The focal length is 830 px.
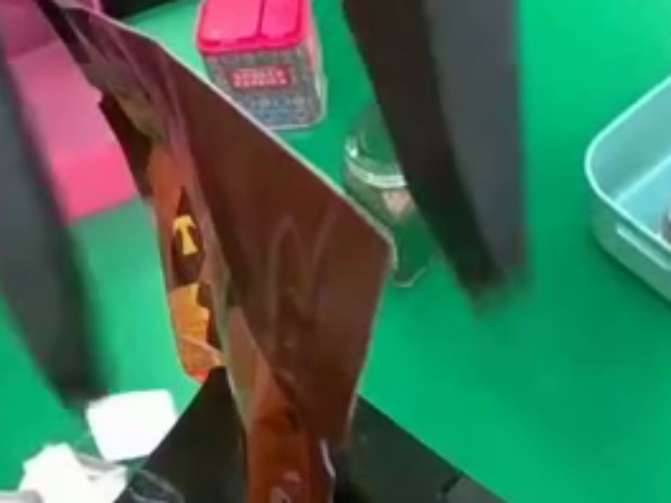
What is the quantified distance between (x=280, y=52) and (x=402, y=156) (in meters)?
0.395

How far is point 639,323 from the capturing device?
45.1cm

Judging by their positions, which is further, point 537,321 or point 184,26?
point 184,26

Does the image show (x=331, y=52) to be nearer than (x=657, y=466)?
No

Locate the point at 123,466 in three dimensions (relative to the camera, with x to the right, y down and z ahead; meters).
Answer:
(-0.115, 0.116, 0.432)

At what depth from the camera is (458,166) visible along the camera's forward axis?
8.8 centimetres

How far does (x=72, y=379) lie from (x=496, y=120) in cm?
5.0

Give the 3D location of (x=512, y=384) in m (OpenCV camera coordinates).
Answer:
(0.088, 0.068, 0.441)

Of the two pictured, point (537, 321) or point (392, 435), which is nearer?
point (392, 435)

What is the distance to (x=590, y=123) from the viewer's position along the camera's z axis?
0.518 metres

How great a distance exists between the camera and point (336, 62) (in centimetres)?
56.9

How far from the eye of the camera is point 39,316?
77 mm

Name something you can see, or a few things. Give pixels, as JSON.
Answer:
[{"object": "clear jar", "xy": [377, 163]}]

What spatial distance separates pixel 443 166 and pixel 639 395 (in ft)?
1.228

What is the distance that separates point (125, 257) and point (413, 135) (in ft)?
1.419

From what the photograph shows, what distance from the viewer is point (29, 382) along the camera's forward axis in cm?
47.0

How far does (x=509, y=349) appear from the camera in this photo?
45.1 cm

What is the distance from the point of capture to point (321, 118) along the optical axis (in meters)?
0.543
